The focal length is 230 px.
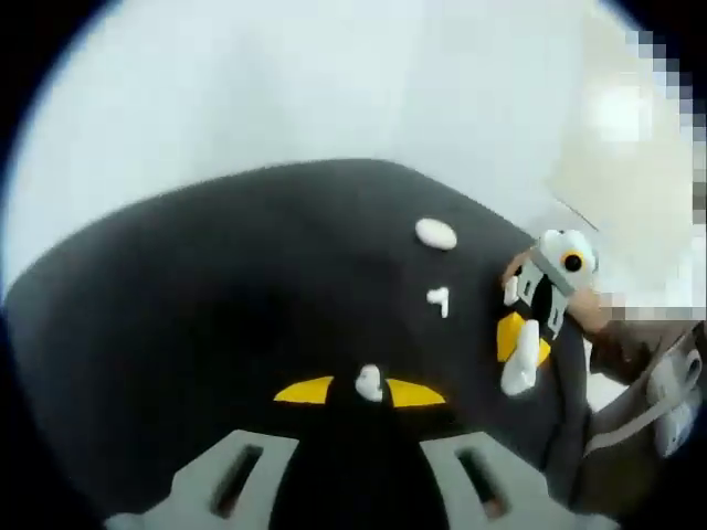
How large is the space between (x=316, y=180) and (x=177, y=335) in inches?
14.52

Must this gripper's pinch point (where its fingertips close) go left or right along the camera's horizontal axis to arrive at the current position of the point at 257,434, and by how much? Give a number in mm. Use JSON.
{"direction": "left", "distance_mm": 29}

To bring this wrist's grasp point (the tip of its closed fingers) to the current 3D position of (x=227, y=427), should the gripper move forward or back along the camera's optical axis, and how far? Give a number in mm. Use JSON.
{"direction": "back", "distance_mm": 25}

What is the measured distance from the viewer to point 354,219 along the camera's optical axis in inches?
12.80

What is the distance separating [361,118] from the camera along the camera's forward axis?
55.0 cm

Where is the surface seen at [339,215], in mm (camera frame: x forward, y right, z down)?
(324, -30, -79)

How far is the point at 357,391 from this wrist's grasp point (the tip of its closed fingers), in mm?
30

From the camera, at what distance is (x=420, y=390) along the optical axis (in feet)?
0.30

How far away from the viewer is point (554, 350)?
206 mm

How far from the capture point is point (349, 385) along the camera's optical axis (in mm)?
143

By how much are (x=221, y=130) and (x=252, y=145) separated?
0.08m

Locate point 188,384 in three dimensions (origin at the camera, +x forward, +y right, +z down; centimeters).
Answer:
(10.9, -11.4, 7.4)

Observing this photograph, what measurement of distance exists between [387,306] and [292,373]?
0.11 metres

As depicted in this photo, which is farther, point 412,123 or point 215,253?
point 412,123

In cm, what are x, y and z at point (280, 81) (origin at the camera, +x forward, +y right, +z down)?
(32.6, -16.0, -37.7)

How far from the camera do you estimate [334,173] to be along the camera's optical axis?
47.4 cm

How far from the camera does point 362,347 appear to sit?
0.17 meters

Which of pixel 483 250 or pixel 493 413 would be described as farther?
pixel 483 250

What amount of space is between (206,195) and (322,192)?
0.20 metres

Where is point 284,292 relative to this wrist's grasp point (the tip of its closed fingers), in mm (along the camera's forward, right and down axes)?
(71, -64, -33)

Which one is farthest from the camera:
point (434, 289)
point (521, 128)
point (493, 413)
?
point (521, 128)

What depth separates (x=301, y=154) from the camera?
0.49 meters

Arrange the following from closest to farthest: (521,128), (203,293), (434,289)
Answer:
(203,293) < (434,289) < (521,128)

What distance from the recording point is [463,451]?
4.7 cm

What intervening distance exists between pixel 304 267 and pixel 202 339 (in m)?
0.12

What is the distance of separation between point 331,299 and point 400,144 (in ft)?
2.32
